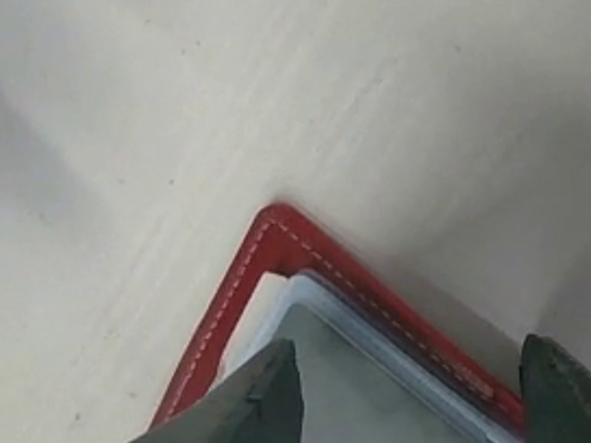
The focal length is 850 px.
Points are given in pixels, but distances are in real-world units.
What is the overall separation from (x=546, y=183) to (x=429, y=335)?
36 mm

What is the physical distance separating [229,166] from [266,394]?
0.220ft

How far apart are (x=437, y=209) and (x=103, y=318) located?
0.294 feet

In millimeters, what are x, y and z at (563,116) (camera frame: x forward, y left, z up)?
(136, -44, 17)

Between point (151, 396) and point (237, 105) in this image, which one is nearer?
point (237, 105)

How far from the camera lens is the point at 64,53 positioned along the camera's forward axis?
19.1 cm

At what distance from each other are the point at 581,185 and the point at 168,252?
91mm

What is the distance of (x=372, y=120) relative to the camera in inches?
6.10

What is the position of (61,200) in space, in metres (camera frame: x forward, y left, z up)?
(0.201, 0.052, 0.004)

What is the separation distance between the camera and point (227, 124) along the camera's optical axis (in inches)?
6.78

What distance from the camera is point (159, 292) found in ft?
0.629

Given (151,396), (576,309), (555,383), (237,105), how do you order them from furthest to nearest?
1. (151,396)
2. (237,105)
3. (576,309)
4. (555,383)

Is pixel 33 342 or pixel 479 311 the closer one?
pixel 479 311

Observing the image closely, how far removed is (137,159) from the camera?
0.186 metres

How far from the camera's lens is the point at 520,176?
14.2cm

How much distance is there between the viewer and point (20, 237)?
8.31 inches

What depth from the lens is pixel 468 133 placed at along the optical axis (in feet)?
0.478

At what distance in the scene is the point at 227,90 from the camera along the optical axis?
170 mm

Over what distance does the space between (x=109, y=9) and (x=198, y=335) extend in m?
0.070

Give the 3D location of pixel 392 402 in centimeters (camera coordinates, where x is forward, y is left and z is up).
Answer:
(15.9, -1.8, -3.4)

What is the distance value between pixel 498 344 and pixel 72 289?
0.342 feet

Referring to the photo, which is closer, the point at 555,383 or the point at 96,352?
the point at 555,383

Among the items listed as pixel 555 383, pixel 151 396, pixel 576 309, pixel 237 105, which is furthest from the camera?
pixel 151 396
